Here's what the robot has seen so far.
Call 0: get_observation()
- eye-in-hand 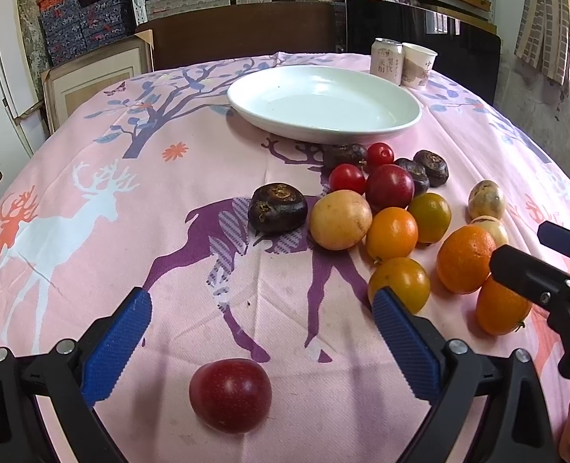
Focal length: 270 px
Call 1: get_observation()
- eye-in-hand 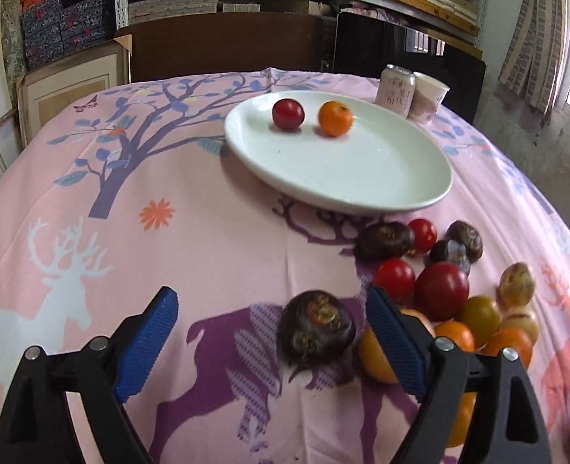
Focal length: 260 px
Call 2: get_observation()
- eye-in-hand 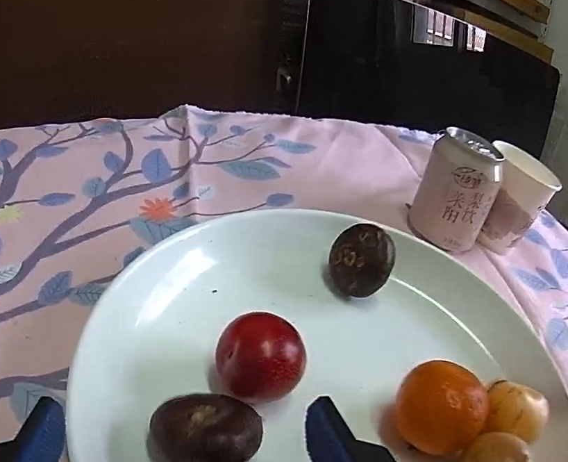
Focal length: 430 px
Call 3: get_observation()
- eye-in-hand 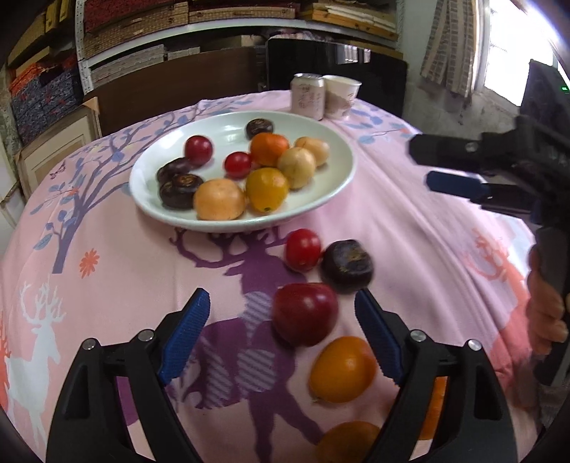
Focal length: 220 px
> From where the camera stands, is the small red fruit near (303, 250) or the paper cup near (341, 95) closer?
the small red fruit
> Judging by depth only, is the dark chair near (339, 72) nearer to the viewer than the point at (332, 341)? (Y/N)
N
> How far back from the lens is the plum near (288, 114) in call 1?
roughly 28.3 cm
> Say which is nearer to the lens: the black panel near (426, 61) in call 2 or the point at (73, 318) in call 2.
the point at (73, 318) in call 2
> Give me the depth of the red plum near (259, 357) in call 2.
roughly 16.6 cm
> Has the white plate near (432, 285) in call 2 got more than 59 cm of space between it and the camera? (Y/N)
N
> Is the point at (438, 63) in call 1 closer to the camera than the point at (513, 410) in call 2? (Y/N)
N
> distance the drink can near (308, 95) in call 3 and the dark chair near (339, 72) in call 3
roughly 229.0 cm
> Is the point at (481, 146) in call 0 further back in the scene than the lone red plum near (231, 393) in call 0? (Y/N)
Y
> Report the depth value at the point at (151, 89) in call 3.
roughly 73.6 cm
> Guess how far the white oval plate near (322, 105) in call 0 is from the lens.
roughly 34.6 cm
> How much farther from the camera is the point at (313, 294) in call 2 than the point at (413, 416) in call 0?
14.0 cm
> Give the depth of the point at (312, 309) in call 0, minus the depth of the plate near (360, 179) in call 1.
-9.2 cm
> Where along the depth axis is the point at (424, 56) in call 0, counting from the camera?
roughly 37.8 cm
